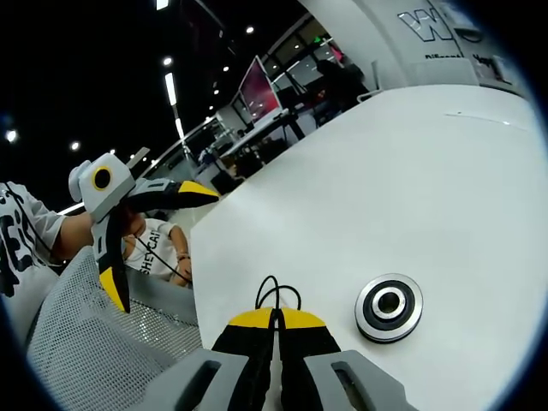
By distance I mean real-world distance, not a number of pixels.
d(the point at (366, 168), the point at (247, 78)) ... 0.671 m
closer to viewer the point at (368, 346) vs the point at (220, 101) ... the point at (368, 346)
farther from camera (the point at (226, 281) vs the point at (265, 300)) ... the point at (226, 281)
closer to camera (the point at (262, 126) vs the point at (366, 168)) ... the point at (366, 168)
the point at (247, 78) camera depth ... 0.583 m
